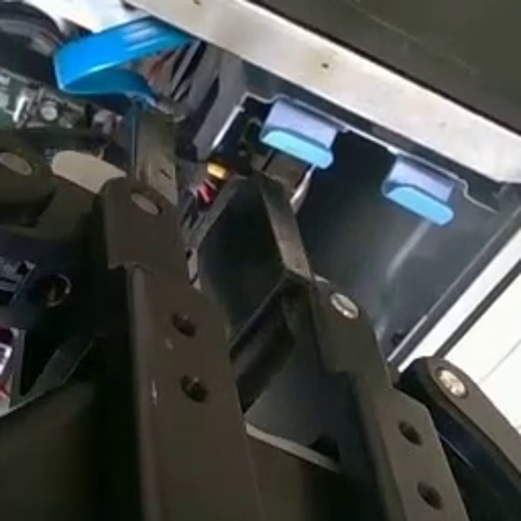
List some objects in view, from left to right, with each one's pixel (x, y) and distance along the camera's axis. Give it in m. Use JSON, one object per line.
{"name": "blue plastic latch", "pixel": [96, 64], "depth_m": 0.171}
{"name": "blue plastic latch", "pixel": [290, 129], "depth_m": 0.178}
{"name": "blue plastic latch", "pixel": [424, 192], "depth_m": 0.183}

